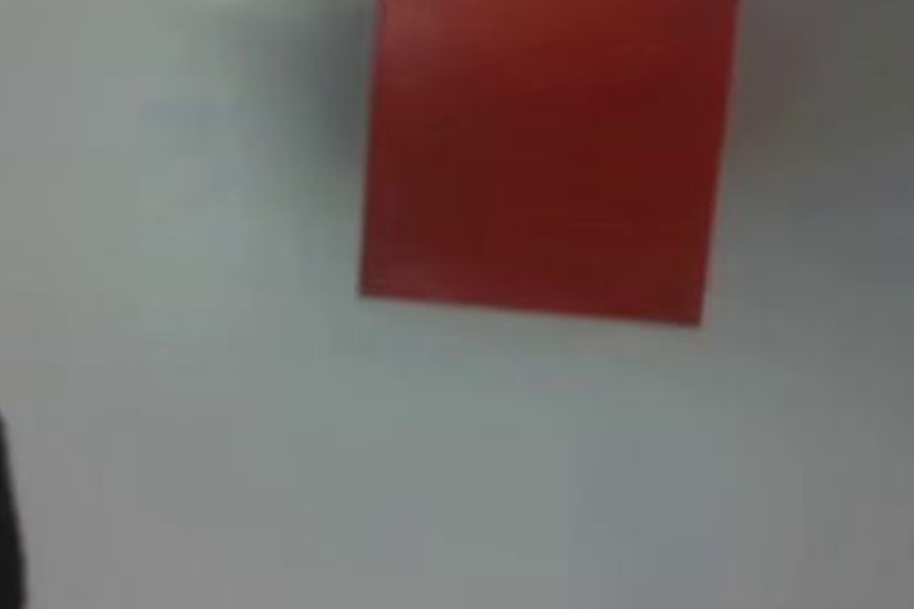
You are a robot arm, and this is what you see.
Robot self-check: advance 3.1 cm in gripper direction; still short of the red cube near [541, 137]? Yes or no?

Yes

